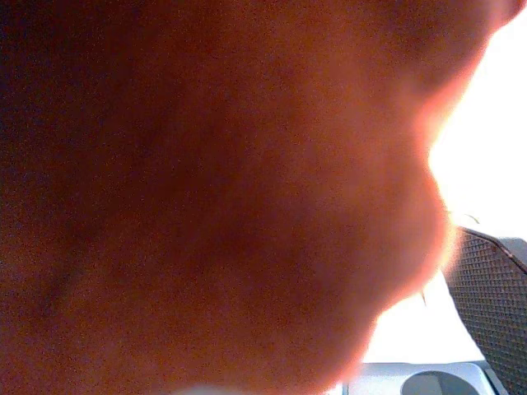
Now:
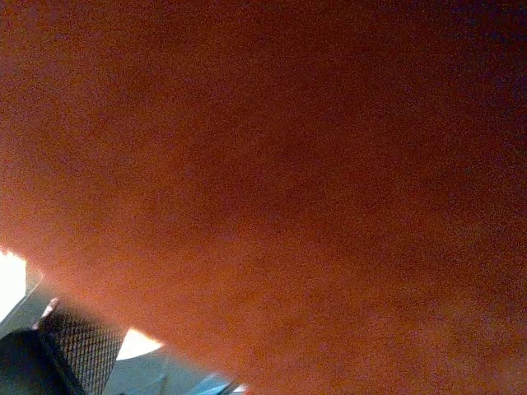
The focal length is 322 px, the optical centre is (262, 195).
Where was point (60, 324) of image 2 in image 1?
on the gripper
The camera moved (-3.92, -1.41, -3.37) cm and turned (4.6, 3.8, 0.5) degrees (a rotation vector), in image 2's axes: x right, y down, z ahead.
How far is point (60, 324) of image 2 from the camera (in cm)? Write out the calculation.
Same point in image 1: it moves with the camera, so can't triangulate
Depth ≈ 6.2 cm
